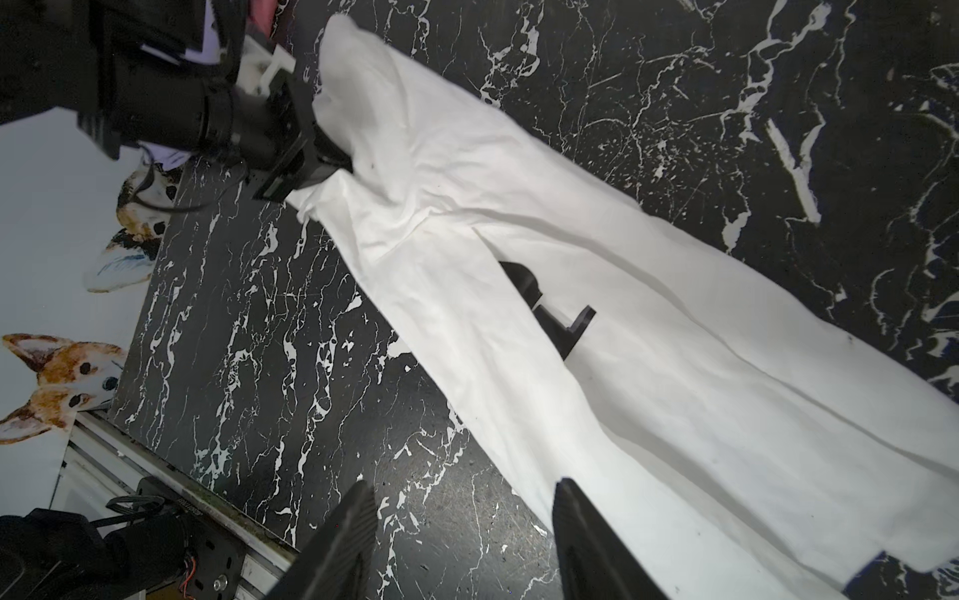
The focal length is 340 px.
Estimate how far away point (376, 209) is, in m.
0.32
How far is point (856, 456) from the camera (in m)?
0.20
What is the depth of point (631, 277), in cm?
25.6
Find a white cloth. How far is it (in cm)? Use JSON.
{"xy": [730, 426], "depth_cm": 22.1}
